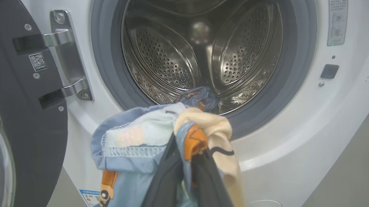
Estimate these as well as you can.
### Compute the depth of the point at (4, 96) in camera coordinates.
17.7cm

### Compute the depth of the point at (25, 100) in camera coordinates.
19.7cm

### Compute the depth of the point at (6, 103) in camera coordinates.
18.0cm

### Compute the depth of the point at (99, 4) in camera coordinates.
22.0cm

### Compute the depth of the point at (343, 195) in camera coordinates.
53.2cm

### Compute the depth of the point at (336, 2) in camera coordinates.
20.0cm

